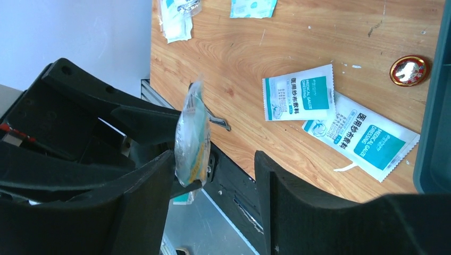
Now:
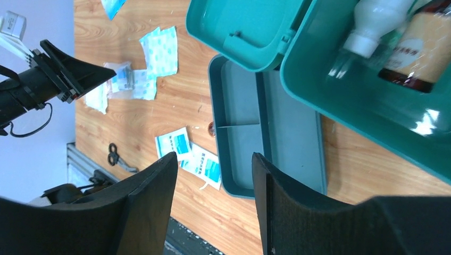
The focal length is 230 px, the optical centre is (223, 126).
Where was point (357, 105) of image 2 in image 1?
out of view
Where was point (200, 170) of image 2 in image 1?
[346, 142]
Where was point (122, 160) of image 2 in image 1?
[204, 106]
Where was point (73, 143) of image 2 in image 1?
[148, 80]
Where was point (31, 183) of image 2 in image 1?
hidden
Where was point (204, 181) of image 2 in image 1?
[349, 160]
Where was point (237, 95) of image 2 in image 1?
out of view
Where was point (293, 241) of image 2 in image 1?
on the gripper
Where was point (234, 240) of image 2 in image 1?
out of view
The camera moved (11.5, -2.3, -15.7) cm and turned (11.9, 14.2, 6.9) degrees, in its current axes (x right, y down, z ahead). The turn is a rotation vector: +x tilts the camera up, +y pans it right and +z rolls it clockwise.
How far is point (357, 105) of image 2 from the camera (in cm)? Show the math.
Match in image 1: out of view, so can't triangulate
Depth ≈ 25.5 cm
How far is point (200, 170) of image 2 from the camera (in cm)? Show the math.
Match in image 1: (346, 142)
Lens distortion: small
Without the rotation = (346, 142) rotated by (-11.9, -14.2, -6.9) degrees = (286, 177)
Shift in x = 286 - 200 = 86 px
Pixels from centre = 286 - 223 = 63 px
Depth = (focal length * move right - pixels from centre * move ahead) / shift = (230 * 11.5 - 63 * (-15.7)) / 86 = (2645 - (-989.1)) / 86 = 3634.1 / 86 = 42.3 cm
